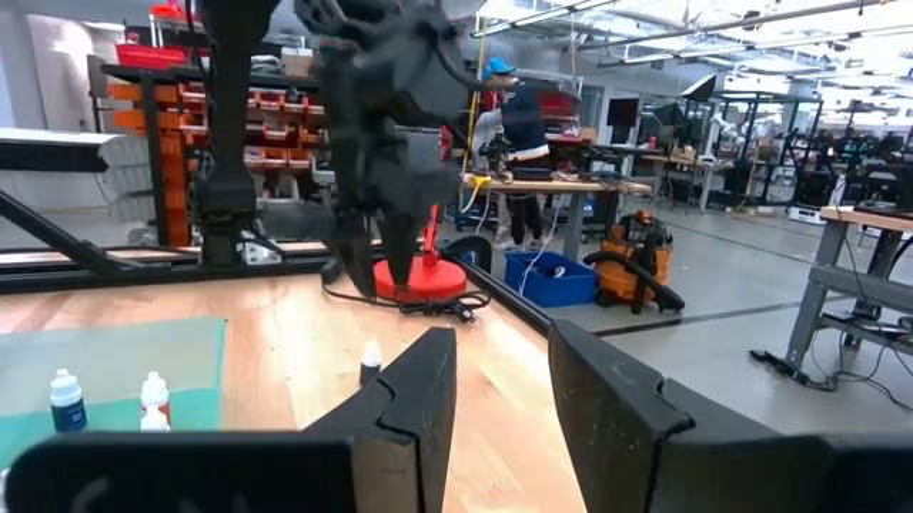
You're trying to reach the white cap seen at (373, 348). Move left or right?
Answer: Confirmed: left.
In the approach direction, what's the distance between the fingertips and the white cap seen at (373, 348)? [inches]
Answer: 11.2 inches.
